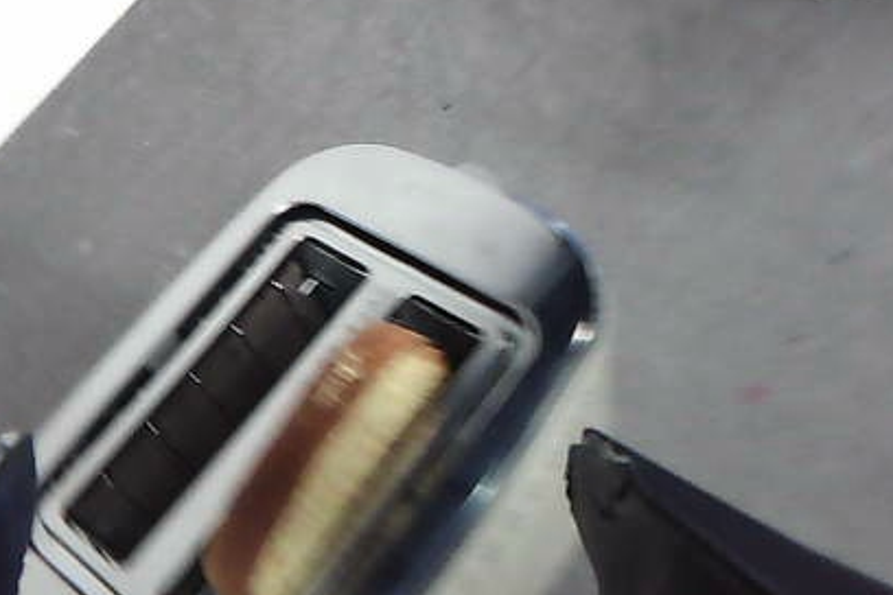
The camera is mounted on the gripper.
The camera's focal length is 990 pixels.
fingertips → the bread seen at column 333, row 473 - 7.2 inches
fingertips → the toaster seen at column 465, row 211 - 10.1 inches
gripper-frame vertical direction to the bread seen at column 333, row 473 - down
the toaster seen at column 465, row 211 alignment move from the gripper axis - 2.4 inches to the right, then 1.6 inches down
